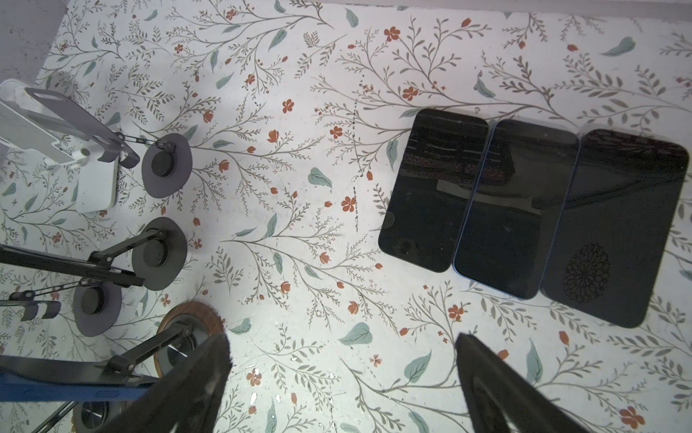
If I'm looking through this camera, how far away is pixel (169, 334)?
approximately 25.4 centimetres

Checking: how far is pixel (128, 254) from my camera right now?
approximately 32.8 centimetres

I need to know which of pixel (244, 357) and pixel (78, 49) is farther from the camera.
pixel (78, 49)

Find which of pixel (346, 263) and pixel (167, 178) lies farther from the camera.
pixel (167, 178)

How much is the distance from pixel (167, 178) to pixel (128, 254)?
approximately 10.9 centimetres

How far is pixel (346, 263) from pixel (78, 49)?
approximately 58.7 centimetres

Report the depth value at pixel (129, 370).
approximately 20.9 centimetres

